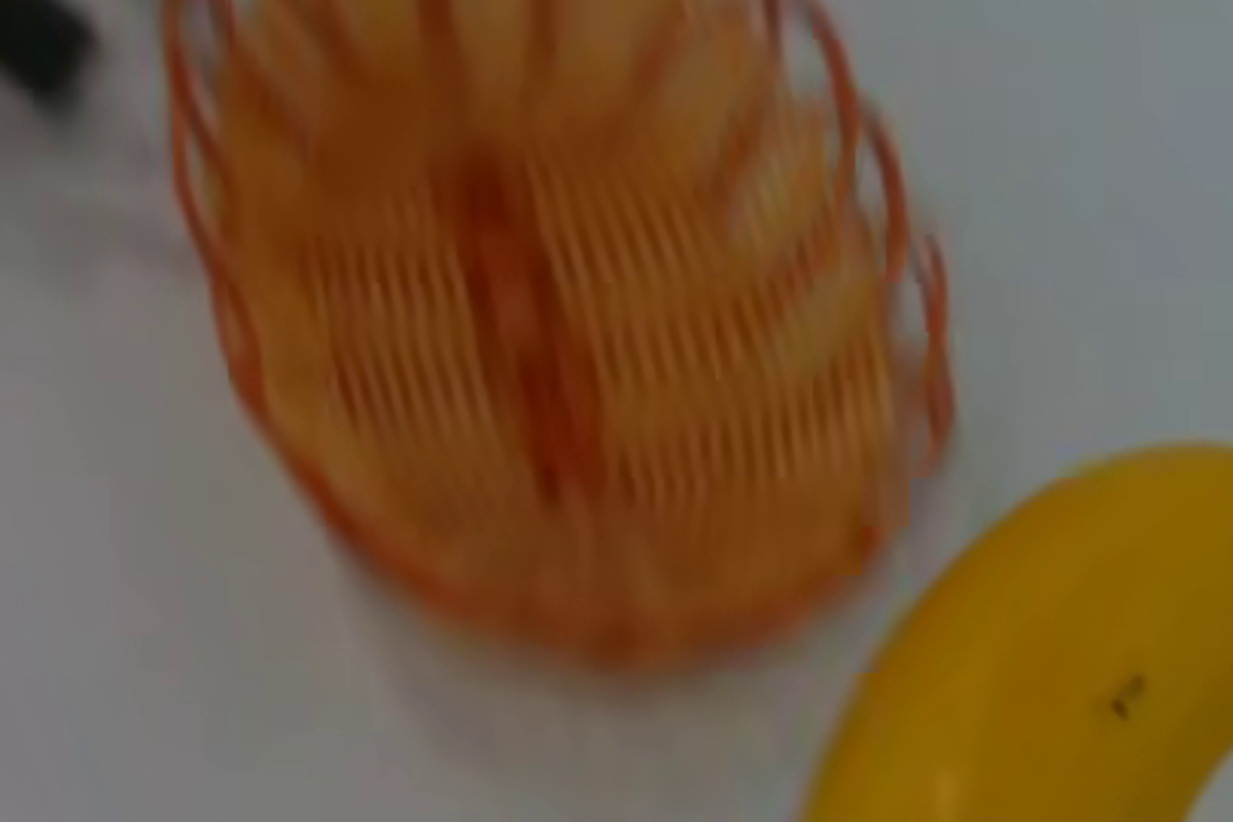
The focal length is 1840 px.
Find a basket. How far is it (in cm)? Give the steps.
Location: (576, 290)
Edges: (229, 363), (867, 105)
Size in pixels = sqrt((867 - 229)^2 + (363 - 105)^2) = 688 px
Actual size: about 14.1 cm
Depth = focal length * actual size / size in pixels = 1840 * 14.1 / 688 = 37.7 cm
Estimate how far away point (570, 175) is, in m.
0.367
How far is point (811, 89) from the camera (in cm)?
39.2
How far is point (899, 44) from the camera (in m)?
0.400
